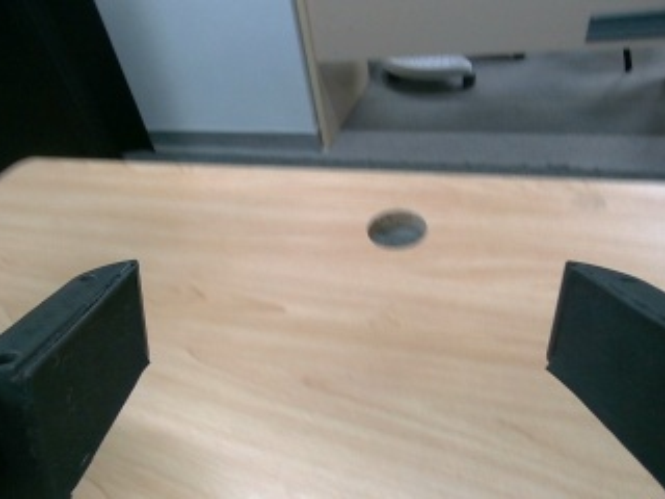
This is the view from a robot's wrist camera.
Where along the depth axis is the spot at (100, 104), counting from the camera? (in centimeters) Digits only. 149.9
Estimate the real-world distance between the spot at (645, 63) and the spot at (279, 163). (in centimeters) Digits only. 145.0
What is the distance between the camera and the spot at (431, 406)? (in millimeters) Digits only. 269
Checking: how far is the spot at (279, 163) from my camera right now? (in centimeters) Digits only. 167.4
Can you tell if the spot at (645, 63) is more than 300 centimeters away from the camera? no
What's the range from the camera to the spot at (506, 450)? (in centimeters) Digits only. 24.5
